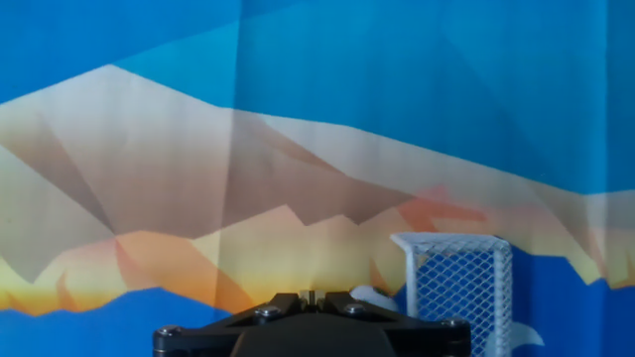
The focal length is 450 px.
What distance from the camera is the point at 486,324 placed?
0.260 metres

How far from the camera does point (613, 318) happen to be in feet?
0.858

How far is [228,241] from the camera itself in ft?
0.866

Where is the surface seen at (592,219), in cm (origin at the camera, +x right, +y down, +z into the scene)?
(16.0, 2.7, 26.4)

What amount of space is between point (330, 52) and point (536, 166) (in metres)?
0.139

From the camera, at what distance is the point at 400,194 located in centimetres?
26.6

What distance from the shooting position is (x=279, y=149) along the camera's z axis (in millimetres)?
268

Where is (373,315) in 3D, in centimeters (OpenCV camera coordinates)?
(1.6, 4.2, 13.3)

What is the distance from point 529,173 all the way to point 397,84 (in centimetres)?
9.4

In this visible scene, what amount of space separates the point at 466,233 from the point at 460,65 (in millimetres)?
100

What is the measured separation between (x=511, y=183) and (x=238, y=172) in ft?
0.530

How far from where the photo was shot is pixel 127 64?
271 millimetres

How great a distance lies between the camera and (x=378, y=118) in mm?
268

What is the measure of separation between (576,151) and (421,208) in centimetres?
9.8

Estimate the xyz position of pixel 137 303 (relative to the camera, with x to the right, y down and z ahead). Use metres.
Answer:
(-0.107, 0.076, 0.262)

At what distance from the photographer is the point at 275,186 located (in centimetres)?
26.6

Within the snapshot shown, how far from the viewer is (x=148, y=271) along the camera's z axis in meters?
0.263
